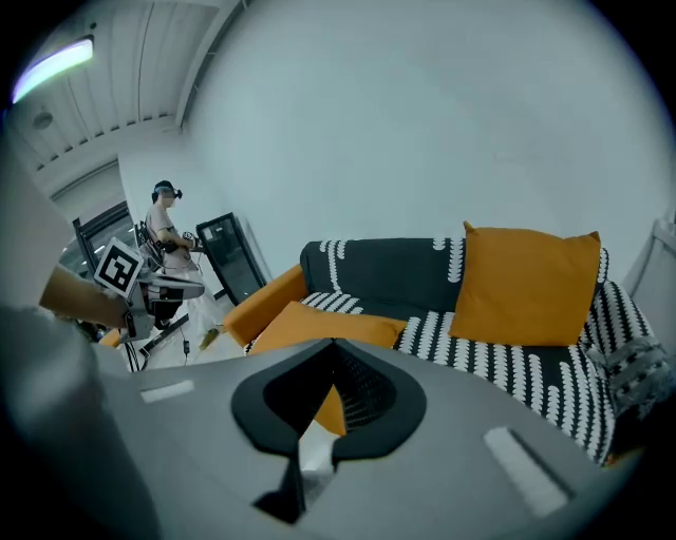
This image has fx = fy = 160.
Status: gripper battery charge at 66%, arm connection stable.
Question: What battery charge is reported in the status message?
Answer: The reported battery charge is 66%.

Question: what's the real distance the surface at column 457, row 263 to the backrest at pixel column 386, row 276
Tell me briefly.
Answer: 31.0cm

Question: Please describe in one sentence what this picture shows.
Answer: A wide-angle view past a grey and black gripper shows a sofa with a black-and-white patterned cover and orange pillows against a pale wall, with a person wearing a headset standing in the background on the left.

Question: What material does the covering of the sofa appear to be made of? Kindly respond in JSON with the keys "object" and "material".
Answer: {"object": "sofa covering", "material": "fabric"}

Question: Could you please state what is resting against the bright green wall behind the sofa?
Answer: The wall is pale, not bright green.

